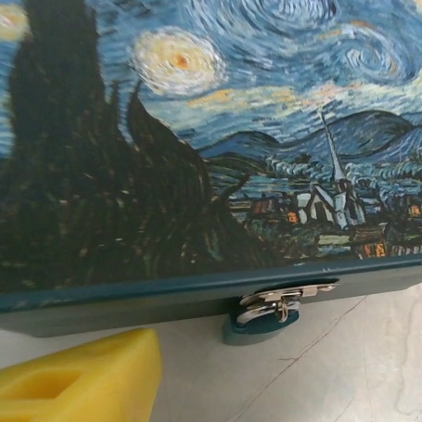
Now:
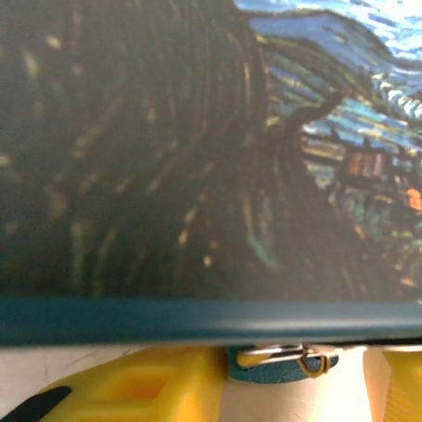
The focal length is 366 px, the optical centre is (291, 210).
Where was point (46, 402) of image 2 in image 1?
on the gripper
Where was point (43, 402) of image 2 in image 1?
on the gripper
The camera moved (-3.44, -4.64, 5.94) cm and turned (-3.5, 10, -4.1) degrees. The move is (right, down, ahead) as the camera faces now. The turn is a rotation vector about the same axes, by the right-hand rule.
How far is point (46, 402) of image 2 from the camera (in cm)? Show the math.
Match in image 1: it moves with the camera, so can't triangulate
Estimated depth ≈ 5.9 cm
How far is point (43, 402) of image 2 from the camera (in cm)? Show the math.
Match in image 1: it moves with the camera, so can't triangulate
Estimated depth ≈ 5.9 cm
